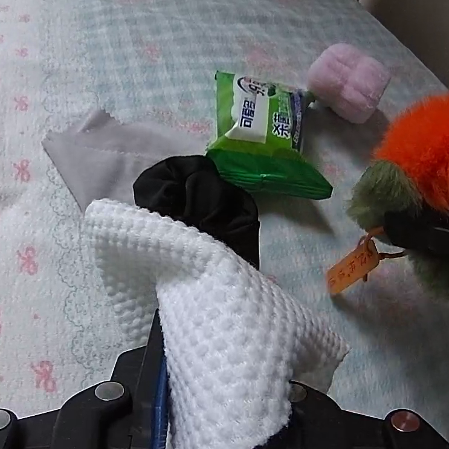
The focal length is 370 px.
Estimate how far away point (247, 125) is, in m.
0.193
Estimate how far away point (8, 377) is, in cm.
15.1
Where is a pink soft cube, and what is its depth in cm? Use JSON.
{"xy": [346, 80], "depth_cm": 22.1}
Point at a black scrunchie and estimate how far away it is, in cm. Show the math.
Location: (185, 189)
Endpoints: (147, 168), (258, 227)
Size in pixels = sqrt((258 - 147)**2 + (227 - 168)**2) = 126 px
Physical size ~ 5.9 cm
Depth = focal length * physical size / size in pixels = 370 * 5.9 / 126 = 17.3 cm
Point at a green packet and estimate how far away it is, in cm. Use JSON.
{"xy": [255, 151], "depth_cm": 19.2}
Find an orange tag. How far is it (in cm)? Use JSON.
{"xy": [363, 260], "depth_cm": 16.2}
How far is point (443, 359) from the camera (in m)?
0.182
